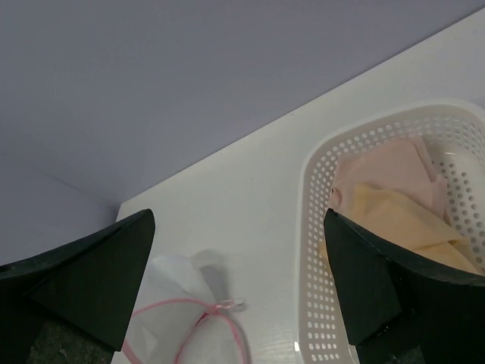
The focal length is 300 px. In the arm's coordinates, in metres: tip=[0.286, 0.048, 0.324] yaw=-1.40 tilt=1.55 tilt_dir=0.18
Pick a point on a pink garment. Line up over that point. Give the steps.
Pink garment: pixel (398, 166)
Going straight down, the gripper lands at: (417, 329)
Offset right in the picture ≈ 0.051 m, ignoring height (the point only appears left of the landing spot because of the viewpoint)
Offset up in the picture ≈ 0.183 m
Picture right, in the arm's axes = (cos(yaw), sin(yaw)) = (cos(-1.40), sin(-1.40)) = (0.170, -0.985)
Picture up, in the arm's axes = (-sin(yaw), cos(yaw)) = (0.985, 0.170)
Move = offset right · picture right + offset up · picture up = 0.051 · (0.170, -0.985) + 0.183 · (0.985, 0.170) = (0.189, -0.019) m
Goal = tip + move = (0.286, 0.048) + (0.189, -0.019) = (0.475, 0.029) m
Length of the move = √(0.189² + (-0.019)²) = 0.190 m
Lined up before moving (within 0.02 m)? 0.190 ≥ 0.02, so no
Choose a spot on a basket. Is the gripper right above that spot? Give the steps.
Basket: pixel (450, 125)
Going straight down, the gripper lands at: (417, 329)
Offset right in the picture ≈ 0.125 m
Offset up in the picture ≈ 0.211 m
Picture right, in the arm's axes = (cos(yaw), sin(yaw)) = (cos(-1.40), sin(-1.40)) = (0.170, -0.985)
Picture up, in the arm's axes = (-sin(yaw), cos(yaw)) = (0.985, 0.170)
Move = offset right · picture right + offset up · picture up = 0.125 · (0.170, -0.985) + 0.211 · (0.985, 0.170) = (0.229, -0.087) m
Goal = tip + move = (0.286, 0.048) + (0.229, -0.087) = (0.515, -0.039) m
Length of the move = √(0.229² + (-0.087)²) = 0.245 m
Lined up (within 0.02 m)? 0.245 ≥ 0.02, so no
